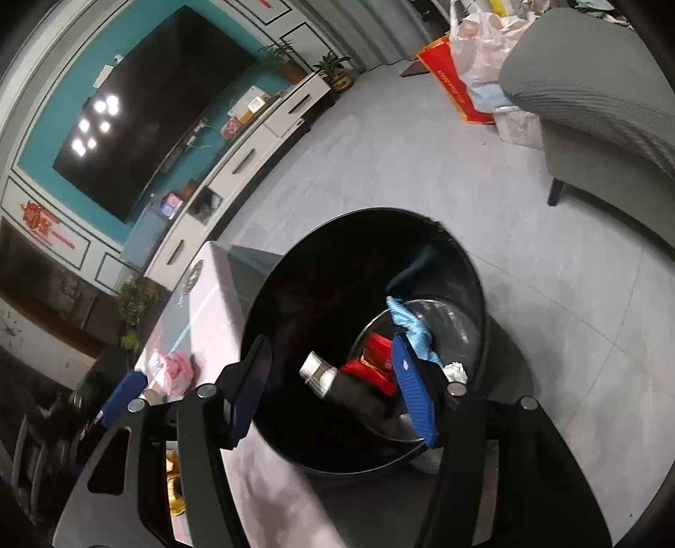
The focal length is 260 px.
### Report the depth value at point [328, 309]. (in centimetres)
31.0 cm

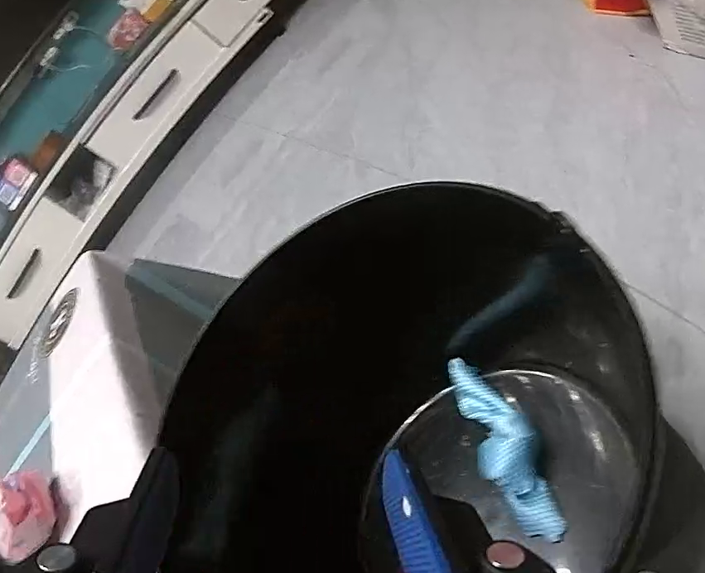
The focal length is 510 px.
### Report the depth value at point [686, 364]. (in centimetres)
47.6 cm

